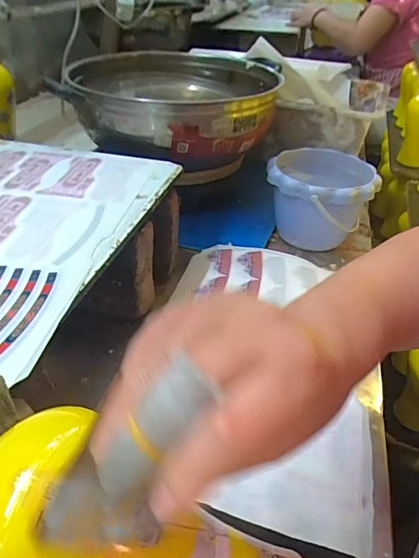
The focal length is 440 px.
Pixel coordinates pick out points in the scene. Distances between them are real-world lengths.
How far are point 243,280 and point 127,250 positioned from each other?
0.190 meters

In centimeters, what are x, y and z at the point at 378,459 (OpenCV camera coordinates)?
(15.3, 16.3, 39.4)

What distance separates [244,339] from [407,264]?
0.199m

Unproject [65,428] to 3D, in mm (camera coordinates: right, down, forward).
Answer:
(-73, 76, 221)

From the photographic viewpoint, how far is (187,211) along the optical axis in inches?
28.76

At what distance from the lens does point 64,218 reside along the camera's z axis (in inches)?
17.18

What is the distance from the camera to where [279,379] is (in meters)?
0.164

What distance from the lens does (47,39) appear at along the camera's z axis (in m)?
1.216

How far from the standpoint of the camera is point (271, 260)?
2.066 feet

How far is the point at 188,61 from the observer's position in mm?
855

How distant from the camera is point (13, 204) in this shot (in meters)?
0.454

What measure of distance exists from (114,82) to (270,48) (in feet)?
1.025

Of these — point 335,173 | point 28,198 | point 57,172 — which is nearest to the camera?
point 28,198

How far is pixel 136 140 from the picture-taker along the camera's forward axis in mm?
599

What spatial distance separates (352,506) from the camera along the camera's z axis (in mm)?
356

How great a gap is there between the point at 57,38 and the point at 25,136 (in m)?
0.322

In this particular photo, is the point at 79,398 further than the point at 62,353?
No

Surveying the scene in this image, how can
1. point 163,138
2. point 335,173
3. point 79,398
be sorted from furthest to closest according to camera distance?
point 335,173 → point 163,138 → point 79,398

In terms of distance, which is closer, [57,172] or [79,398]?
[79,398]

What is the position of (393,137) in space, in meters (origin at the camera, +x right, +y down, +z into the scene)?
(0.663, -0.510, 1.570)

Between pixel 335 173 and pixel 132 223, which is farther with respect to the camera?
pixel 335 173

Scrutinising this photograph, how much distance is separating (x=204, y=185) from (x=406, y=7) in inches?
88.81

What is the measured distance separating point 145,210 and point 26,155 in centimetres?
20.8
